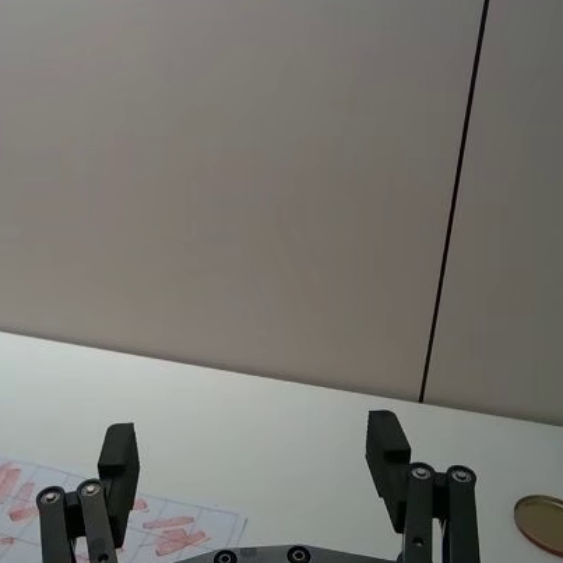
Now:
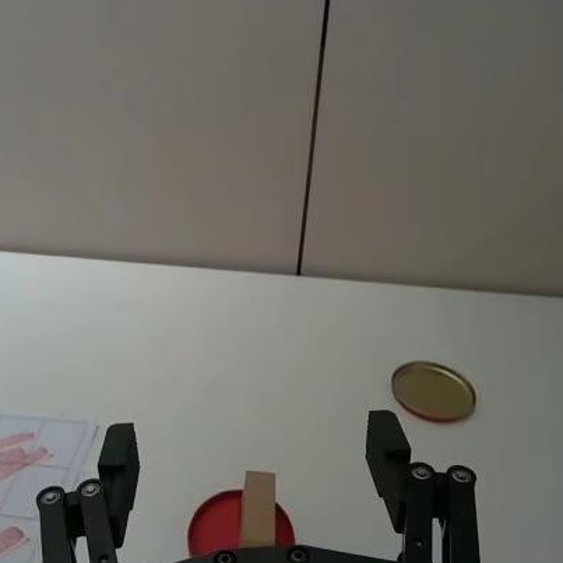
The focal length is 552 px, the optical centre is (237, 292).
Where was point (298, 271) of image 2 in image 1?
[420, 399]
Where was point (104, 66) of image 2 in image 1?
[269, 220]
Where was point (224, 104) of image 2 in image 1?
[365, 253]
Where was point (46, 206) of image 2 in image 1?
[206, 325]
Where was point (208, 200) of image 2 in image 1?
[344, 330]
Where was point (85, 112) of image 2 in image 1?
[249, 253]
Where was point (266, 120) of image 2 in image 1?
[400, 268]
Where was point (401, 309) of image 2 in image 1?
[522, 443]
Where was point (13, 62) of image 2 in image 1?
[198, 213]
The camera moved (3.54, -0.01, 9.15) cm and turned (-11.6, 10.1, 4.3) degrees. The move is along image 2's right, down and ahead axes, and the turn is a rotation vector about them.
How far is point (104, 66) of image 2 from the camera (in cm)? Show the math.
Match in image 1: (269, 220)
Lens distortion: small
Corrected for the turn = (269, 220) rotated by (11.6, -10.1, -4.3) degrees = (160, 102)
Disparity in x = 160 − 104 = 56 px
Pixels from centre = 160 − 237 = -77 px
Depth = (focal length × move right − pixels from centre × move ahead) / disparity = (552 × 3.54 − (-77) × 9.15) / 56 = (1954.08 − (-704.55)) / 56 = 2658.63 / 56 = 47.5 cm
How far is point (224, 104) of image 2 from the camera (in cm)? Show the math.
Match in image 1: (365, 253)
Lens distortion: small
Corrected for the turn = (365, 253) rotated by (11.6, -10.1, -4.3) degrees = (261, 134)
Disparity in x = 261 − 224 = 37 px
Pixels from centre = 261 − 237 = 24 px
Depth = (focal length × move right − pixels from centre × move ahead) / disparity = (552 × 3.54 − 24 × 9.15) / 37 = (1954.08 − 219.6) / 37 = 1734.48 / 37 = 46.9 cm
